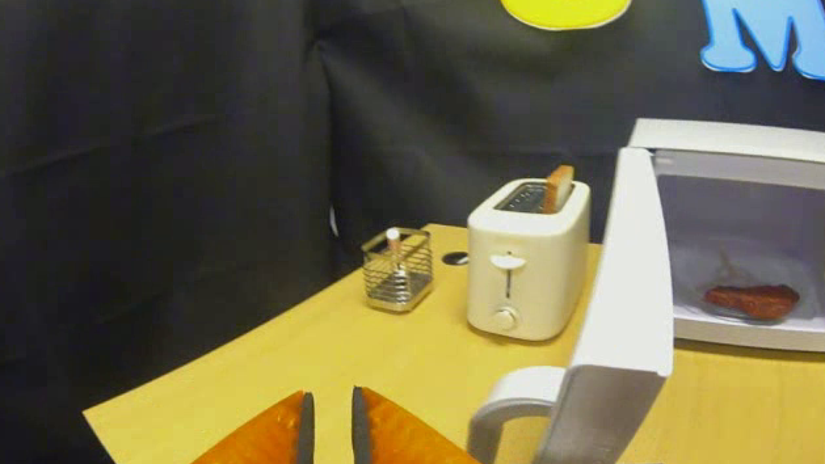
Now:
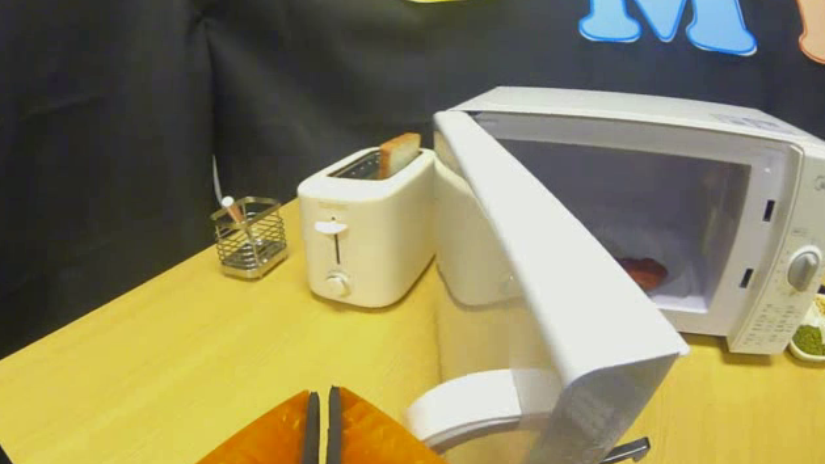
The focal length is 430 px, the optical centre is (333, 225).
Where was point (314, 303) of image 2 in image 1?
[472, 336]
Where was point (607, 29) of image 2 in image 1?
[727, 59]
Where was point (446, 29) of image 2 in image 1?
[571, 57]
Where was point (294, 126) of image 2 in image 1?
[418, 153]
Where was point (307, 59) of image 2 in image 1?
[433, 85]
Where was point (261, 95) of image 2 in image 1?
[384, 120]
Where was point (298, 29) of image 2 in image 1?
[422, 54]
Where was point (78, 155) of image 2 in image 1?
[197, 177]
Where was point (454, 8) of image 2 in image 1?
[581, 36]
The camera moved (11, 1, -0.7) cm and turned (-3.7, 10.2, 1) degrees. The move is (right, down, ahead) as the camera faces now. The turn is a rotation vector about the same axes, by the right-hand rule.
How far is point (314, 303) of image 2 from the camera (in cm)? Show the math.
Match in image 1: (472, 336)
Lens distortion: too large to triangulate
Depth ≈ 53.4 cm
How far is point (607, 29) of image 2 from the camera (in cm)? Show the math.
Match in image 1: (727, 59)
Lens distortion: too large to triangulate
Depth ≈ 55.8 cm
